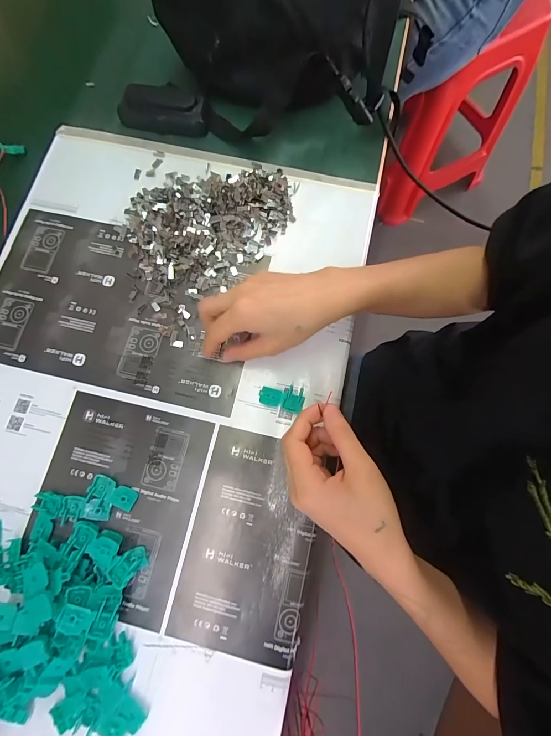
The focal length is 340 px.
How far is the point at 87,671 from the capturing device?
0.895 feet

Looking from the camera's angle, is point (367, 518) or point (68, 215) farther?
point (68, 215)

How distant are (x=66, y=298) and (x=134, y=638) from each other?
330 mm

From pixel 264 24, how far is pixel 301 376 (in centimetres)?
37.9

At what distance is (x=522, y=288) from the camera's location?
0.965 ft

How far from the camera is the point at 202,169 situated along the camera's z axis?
0.396 meters

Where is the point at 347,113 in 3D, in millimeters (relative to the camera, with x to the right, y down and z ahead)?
(85, -303, 399)

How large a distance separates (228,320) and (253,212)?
0.526ft

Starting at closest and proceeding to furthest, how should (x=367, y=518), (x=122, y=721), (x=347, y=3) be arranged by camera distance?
(x=367, y=518) → (x=122, y=721) → (x=347, y=3)

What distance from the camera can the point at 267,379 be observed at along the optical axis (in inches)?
13.46

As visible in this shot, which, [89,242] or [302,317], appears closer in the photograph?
[302,317]

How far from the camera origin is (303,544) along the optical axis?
0.999 ft

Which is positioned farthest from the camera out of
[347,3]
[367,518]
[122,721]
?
[347,3]

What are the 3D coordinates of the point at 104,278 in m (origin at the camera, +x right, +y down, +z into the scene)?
(-0.189, -0.098, 0.364)

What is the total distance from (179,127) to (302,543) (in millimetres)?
477

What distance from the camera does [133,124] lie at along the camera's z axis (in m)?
0.409

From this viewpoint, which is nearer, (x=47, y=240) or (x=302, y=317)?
(x=302, y=317)

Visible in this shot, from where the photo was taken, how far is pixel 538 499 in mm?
221

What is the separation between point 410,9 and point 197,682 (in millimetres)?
869

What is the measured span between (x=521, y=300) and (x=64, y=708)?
1.662 feet

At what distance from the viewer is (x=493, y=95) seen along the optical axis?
3.325ft

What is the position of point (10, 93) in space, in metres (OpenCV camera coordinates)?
(-0.853, -0.879, 1.050)

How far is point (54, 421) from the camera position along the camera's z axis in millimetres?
330
